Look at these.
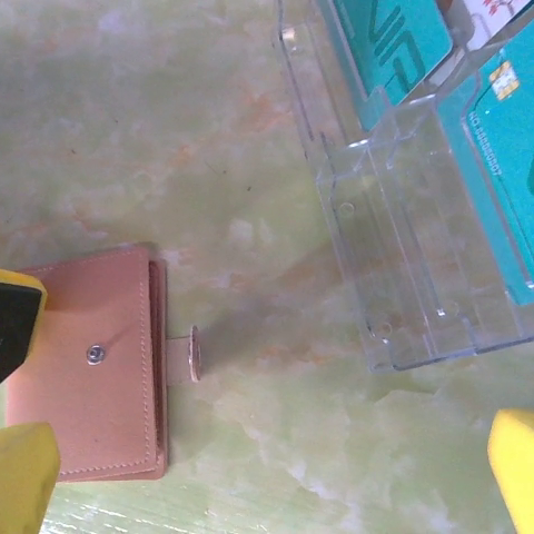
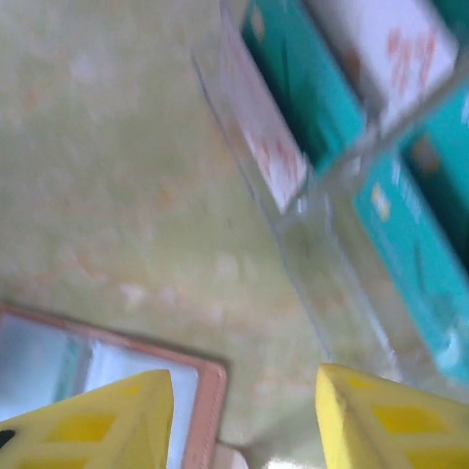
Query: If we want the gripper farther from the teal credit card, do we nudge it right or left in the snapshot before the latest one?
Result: left
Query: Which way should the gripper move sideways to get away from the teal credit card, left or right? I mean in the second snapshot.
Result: left
